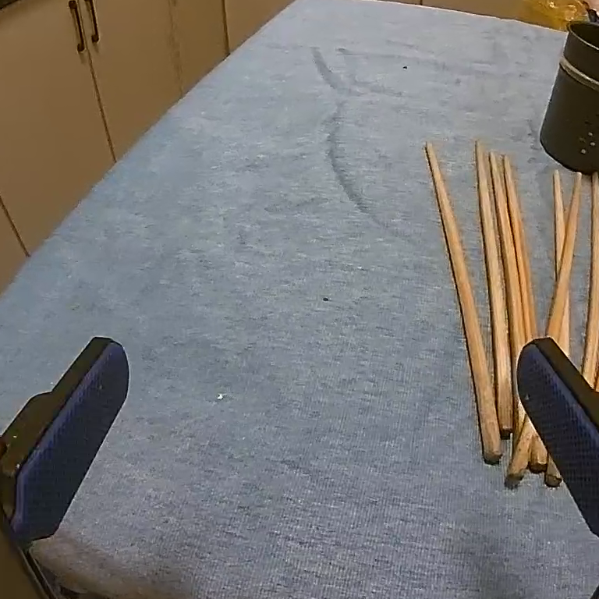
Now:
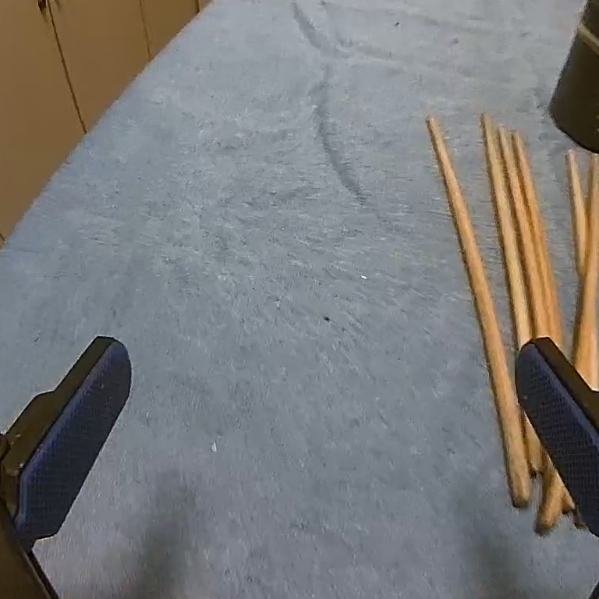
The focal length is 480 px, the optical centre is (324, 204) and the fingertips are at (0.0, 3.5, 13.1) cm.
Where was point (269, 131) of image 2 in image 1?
[288, 153]
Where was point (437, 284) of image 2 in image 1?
[426, 276]
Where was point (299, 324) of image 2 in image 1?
[302, 303]
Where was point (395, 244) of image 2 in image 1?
[391, 244]
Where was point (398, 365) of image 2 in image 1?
[388, 339]
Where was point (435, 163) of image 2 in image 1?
[430, 181]
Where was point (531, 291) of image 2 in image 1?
[509, 284]
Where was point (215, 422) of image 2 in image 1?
[225, 376]
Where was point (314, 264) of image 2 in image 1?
[319, 257]
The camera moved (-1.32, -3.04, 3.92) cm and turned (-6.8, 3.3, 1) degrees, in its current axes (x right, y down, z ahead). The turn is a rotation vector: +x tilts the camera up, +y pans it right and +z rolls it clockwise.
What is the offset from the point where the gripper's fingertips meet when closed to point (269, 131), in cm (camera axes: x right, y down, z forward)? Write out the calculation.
In image 1: (288, 153)
Lens distortion: small
Without the rotation = (288, 153) rotated by (6.8, -3.3, -1) degrees = (258, 95)
Disparity in y = 95 - 131 = -36 px
Pixels from centre = 95 - 204 = -109 px
Depth = (focal length * move down - pixels from centre * move ahead) / disparity = (480 * (-3.04) - (-109) * 3.92) / (-36) = (-1459.2 - (-427.28)) / (-36) = -1031.92 / (-36) = 28.7 cm
Right of the camera = (x - centre x) * depth / focal length = (269 - 324) * 28.7 / 480 = -3.3 cm
Down from the camera = (y - centre y) * depth / focal length = (131 - 204) * 28.7 / 480 = -4.4 cm
From the fingertips = (right, down, depth) - fingertips = (-3.3, -4.4, 28.7) - (0.0, 3.5, 13.1) = (-3.3, -7.9, 15.6) cm
Would the fingertips close on that exact spot? no
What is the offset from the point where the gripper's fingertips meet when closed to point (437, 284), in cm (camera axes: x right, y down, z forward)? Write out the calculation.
In image 1: (426, 276)
Lens distortion: small
Without the rotation = (426, 276) rotated by (6.8, -3.3, -1) degrees = (397, 217)
Disparity in y = 217 - 284 = -67 px
Pixels from centre = 217 - 204 = 13 px
Depth = (focal length * move down - pixels from centre * move ahead) / disparity = (480 * (-3.04) - 13 * 3.92) / (-67) = (-1459.2 - 50.96) / (-67) = -1510.16 / (-67) = 22.5 cm
Right of the camera ≈ 5.5 cm
Down from the camera ≈ 3.8 cm
From the fingertips = (right, down, depth) - fingertips = (5.5, 3.8, 22.5) - (0.0, 3.5, 13.1) = (5.5, 0.3, 9.4) cm
Would the fingertips close on that exact spot? no
